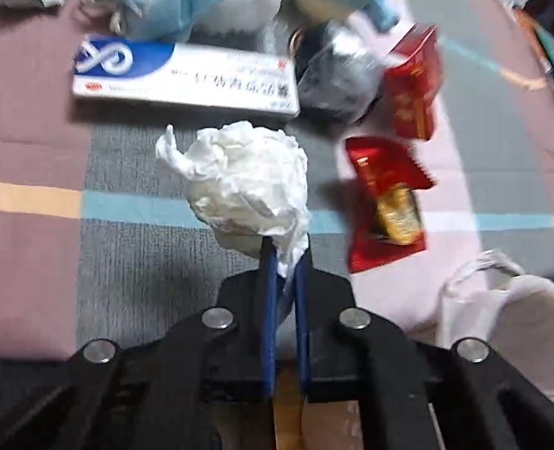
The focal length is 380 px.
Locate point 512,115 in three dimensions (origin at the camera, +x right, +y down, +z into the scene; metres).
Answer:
(0.282, -0.118, 0.376)

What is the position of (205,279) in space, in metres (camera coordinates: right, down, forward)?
(-0.037, 0.029, 0.196)

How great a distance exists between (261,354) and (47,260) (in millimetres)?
140

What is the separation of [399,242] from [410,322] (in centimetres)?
5.8

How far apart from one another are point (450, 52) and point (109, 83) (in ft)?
1.179

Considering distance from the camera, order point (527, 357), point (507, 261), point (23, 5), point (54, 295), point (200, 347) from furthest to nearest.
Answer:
1. point (527, 357)
2. point (507, 261)
3. point (23, 5)
4. point (54, 295)
5. point (200, 347)

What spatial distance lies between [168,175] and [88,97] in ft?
0.207

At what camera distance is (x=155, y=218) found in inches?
7.65

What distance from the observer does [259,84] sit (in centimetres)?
21.9

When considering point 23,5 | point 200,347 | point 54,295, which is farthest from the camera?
point 23,5

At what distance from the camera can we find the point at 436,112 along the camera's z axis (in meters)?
0.314

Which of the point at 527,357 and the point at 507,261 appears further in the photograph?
the point at 527,357

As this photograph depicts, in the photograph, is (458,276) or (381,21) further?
(381,21)

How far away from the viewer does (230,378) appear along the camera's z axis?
73 mm

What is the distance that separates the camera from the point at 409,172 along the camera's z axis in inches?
8.80

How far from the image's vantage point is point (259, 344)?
8.1 centimetres

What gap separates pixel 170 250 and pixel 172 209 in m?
0.023

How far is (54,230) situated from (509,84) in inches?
20.07

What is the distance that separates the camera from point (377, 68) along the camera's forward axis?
230 millimetres

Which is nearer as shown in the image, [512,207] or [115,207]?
[115,207]

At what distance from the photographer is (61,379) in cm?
6.1

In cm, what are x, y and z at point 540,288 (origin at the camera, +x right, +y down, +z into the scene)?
(24.2, 7.2, 28.9)

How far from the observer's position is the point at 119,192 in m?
0.190
